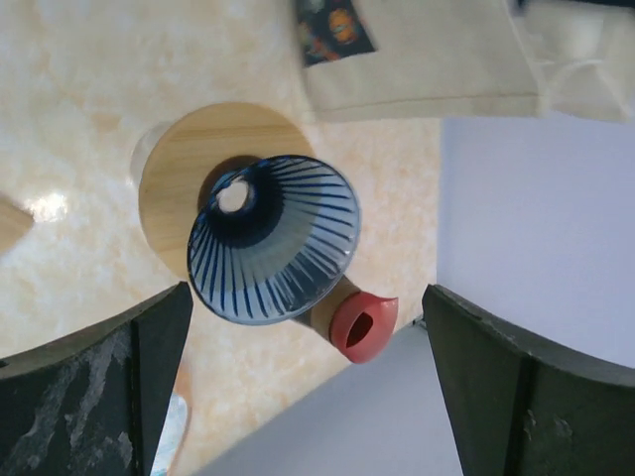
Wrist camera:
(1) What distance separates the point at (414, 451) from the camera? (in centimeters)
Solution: 54.2 centimetres
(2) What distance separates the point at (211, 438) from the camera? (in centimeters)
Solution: 48.9 centimetres
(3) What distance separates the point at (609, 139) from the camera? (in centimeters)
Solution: 40.2 centimetres
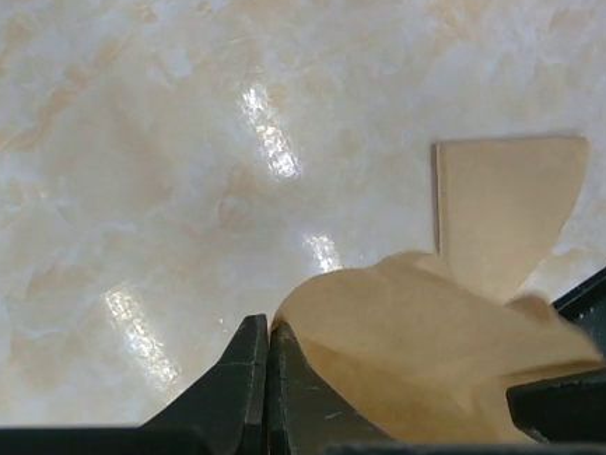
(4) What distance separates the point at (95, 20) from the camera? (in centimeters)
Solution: 26.1 centimetres
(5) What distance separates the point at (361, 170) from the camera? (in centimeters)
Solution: 32.5 centimetres
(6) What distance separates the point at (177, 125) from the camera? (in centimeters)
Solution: 28.1 centimetres
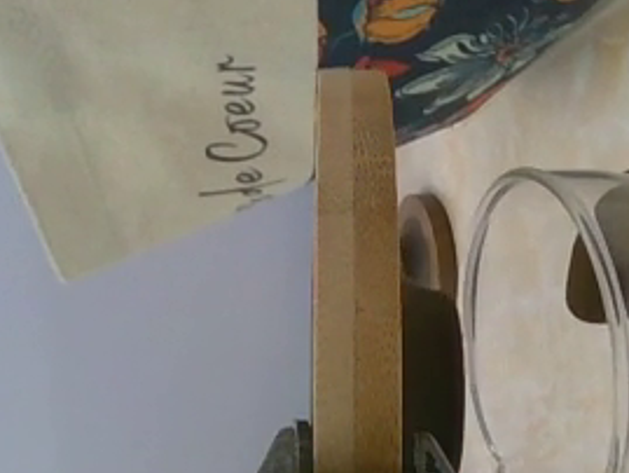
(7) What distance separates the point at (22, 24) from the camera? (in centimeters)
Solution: 26.4 centimetres
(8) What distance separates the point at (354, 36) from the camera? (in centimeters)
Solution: 29.3 centimetres
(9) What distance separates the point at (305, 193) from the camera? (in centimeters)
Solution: 98.5 centimetres
